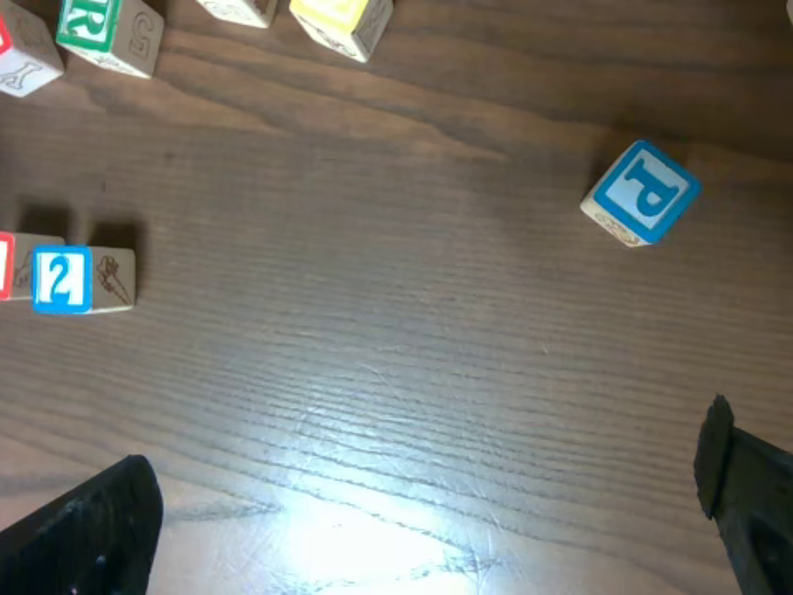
<question>If the image were flipped only top to bottom, which side of the green-printed cube near (x=109, y=32) would the yellow cube near (x=344, y=33) be on, left or right?</question>
<answer>Right</answer>
<question>Reading the image from its left edge, does the green-printed cube near (x=109, y=32) come later than the yellow cube near (x=344, y=33)?</question>
<answer>No</answer>
